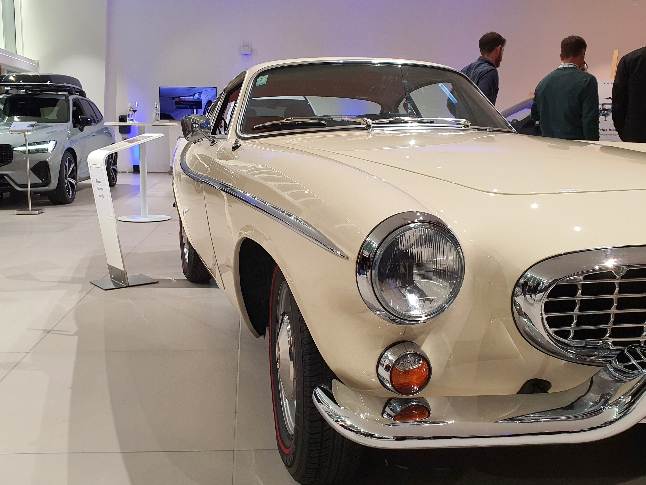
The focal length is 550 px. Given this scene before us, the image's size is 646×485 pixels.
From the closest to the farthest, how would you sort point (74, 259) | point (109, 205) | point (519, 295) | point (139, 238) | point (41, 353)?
point (519, 295), point (41, 353), point (109, 205), point (74, 259), point (139, 238)

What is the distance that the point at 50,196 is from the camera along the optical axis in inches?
287

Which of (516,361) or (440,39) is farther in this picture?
(440,39)

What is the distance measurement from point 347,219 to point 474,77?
3407 mm

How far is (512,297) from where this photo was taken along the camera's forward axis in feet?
3.80

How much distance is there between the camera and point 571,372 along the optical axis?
1229 mm

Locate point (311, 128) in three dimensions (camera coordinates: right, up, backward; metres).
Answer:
(-0.05, 0.48, -2.28)

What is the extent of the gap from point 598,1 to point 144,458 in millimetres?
13724

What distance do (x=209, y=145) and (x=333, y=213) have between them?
157cm

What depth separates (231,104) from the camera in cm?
314

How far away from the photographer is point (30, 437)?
1801 millimetres

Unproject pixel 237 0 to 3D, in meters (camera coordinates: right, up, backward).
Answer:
(-1.92, 5.40, -11.99)

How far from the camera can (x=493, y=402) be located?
47.4 inches

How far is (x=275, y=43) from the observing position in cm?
1215

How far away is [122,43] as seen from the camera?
12.0m

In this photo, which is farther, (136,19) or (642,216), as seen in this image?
(136,19)

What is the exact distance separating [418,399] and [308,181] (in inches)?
23.9

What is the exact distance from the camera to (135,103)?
10.7m

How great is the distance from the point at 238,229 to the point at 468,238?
92 cm

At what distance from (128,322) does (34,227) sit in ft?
11.2

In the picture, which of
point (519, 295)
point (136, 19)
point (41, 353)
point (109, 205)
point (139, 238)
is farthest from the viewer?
point (136, 19)

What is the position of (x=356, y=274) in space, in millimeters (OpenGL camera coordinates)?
(68, -67, -1161)

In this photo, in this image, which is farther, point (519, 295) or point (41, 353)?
point (41, 353)
